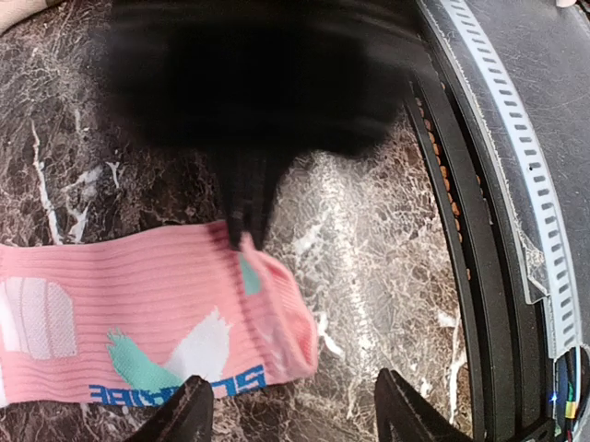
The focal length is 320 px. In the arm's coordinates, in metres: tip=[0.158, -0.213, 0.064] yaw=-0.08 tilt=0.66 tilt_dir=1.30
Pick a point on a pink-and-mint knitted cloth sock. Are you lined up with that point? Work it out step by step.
Pink-and-mint knitted cloth sock: pixel (112, 322)
Spot straight below the gripper: (281, 363)
Offset right in the picture: about -0.081 m
Offset up in the picture: about 0.017 m
Picture right, in the arm's axes = (cos(yaw), sin(yaw)) = (cos(-0.08), sin(-0.08)) = (0.997, -0.080)
Picture up, in the arm's axes = (-sin(yaw), cos(yaw)) = (0.080, 0.997)
Move = offset right * picture right + offset up * picture up = -0.081 * (0.997, -0.080) + 0.017 * (0.080, 0.997) = (-0.079, 0.023) m
New position = tip + move = (0.158, -0.213) + (-0.079, 0.023) = (0.079, -0.190) m
Length of the move = sqrt((-0.079)^2 + 0.023^2) = 0.082 m
Lined up (within 0.02 m)? 0.082 >= 0.02, so no
